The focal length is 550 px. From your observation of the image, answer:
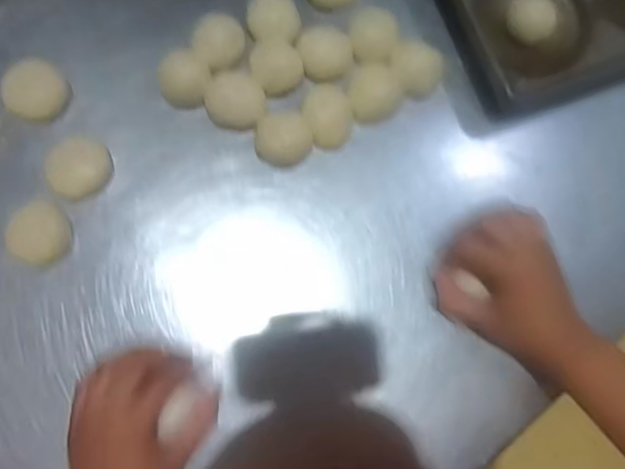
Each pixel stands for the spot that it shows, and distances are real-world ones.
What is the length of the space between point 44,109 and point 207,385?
0.861ft

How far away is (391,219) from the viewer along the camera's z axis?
47.9 centimetres

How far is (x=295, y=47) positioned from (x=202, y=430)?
32.5cm

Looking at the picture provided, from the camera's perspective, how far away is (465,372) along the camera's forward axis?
458 mm

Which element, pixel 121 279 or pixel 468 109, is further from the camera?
pixel 468 109

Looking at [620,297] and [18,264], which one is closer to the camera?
[18,264]

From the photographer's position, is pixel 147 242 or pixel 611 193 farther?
pixel 611 193

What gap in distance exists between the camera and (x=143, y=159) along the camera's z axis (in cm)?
46.7

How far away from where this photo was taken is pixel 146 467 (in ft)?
1.26

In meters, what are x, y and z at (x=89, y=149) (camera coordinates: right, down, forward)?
(-0.183, -0.069, 0.451)

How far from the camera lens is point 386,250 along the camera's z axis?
0.47 meters

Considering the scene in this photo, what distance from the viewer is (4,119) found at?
1.478 feet

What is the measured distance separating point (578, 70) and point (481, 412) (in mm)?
317

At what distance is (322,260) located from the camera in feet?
1.53

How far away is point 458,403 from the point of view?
1.498 feet

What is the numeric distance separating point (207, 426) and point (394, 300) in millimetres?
180

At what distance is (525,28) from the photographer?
1.633 ft

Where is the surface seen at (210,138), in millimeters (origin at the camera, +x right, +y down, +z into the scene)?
(-89, -83, 477)

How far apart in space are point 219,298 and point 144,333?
6.5cm

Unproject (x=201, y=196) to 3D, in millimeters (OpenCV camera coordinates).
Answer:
(-94, -33, 469)
